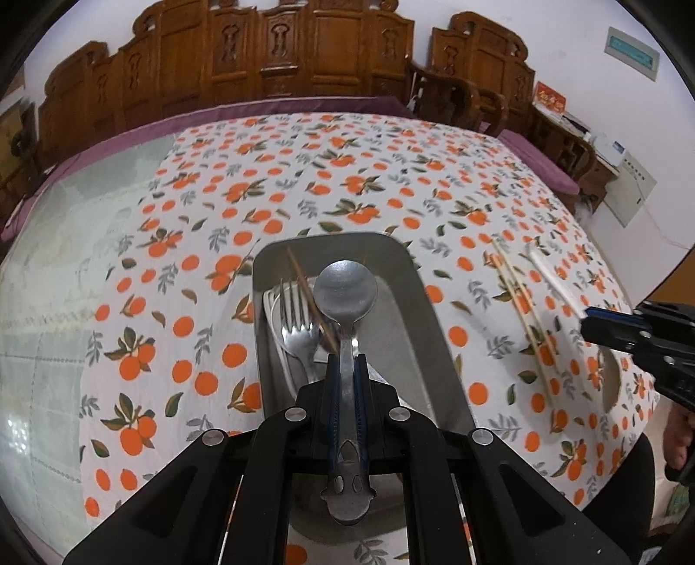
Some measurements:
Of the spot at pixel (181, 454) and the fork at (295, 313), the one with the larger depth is the fork at (295, 313).
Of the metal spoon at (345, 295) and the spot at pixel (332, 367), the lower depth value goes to the spot at pixel (332, 367).
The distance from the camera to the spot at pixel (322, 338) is 198 mm.
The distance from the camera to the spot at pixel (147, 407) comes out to 162 mm.
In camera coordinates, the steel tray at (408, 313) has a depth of 224 mm.
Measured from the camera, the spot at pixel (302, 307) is 201 mm away.
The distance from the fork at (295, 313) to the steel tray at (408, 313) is 95 mm.
